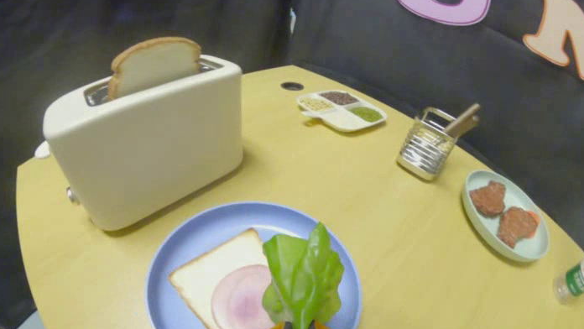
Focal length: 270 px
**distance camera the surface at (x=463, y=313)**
approx. 0.238 m

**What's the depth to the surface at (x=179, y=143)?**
approx. 0.280 m

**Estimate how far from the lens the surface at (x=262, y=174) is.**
approx. 0.398 m

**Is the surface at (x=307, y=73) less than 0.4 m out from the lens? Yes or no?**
no

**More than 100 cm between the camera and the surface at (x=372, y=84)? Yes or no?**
no

